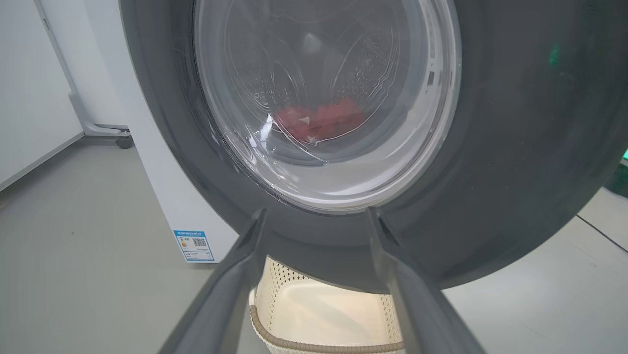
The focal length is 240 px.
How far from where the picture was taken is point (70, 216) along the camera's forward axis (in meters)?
0.484

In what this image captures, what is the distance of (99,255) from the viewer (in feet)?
1.460

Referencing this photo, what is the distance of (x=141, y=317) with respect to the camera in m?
0.394

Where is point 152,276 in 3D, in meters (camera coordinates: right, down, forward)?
(-0.309, 0.168, 0.446)

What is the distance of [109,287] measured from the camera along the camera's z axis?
41.1 cm

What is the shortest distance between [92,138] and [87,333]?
0.570 meters

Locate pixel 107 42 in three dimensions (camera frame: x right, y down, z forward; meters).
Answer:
(-0.243, -0.171, 0.266)

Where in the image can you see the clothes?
(319, 120)

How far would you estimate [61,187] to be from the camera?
20.63 inches

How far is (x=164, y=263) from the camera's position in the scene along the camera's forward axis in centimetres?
47.1

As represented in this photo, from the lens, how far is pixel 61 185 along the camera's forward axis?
52.9 cm

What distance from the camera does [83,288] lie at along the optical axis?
15.66 inches
